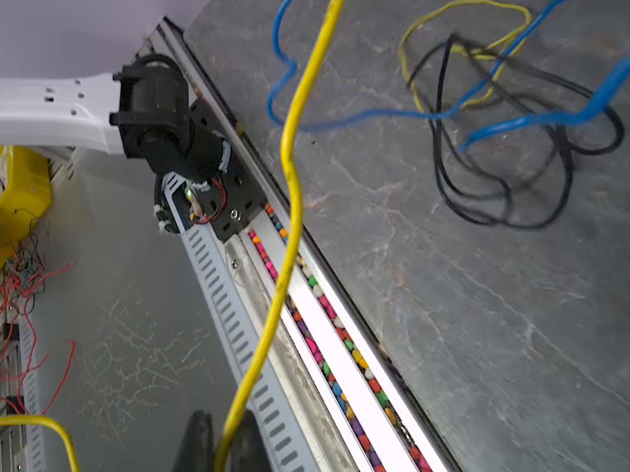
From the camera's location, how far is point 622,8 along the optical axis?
0.334 meters

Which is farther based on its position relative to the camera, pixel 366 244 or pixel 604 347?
pixel 366 244

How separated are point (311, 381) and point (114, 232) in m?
0.358

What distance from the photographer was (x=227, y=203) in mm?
450

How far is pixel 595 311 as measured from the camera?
30.2 centimetres

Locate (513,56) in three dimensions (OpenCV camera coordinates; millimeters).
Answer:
(151, -136, 358)

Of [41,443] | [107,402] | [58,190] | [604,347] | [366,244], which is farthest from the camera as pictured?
[58,190]

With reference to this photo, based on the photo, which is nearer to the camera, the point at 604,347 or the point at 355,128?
the point at 604,347

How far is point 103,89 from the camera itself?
0.346 metres

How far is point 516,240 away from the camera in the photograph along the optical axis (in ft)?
1.077

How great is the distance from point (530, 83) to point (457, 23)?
0.279ft

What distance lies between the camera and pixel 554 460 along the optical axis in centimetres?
29.3

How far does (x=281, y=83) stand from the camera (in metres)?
0.462

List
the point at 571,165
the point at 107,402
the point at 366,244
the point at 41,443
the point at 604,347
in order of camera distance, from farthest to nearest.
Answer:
the point at 41,443 > the point at 107,402 > the point at 366,244 > the point at 571,165 > the point at 604,347

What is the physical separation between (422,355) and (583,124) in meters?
0.188

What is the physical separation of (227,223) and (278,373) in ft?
0.517

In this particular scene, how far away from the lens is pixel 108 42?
60.1cm

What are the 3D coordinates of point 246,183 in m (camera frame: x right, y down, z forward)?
(-0.078, -0.056, 0.444)

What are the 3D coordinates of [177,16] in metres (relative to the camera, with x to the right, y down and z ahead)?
(-0.234, -0.355, 0.634)

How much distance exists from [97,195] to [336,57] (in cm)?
41.8

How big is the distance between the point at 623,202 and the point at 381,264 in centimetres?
15.4

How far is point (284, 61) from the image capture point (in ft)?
1.549

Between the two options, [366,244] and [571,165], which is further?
[366,244]
